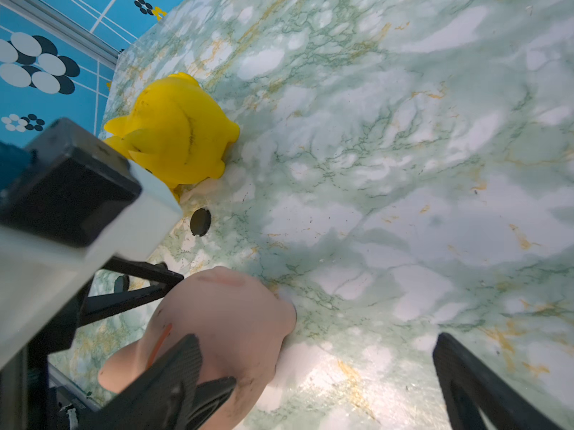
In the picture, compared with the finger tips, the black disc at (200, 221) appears higher.
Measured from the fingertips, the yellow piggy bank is 24.2 cm away.
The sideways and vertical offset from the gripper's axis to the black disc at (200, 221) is 14.2 cm to the left and 6.1 cm down.
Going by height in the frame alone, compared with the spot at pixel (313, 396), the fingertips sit higher.
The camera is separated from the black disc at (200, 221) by 30.6 cm.
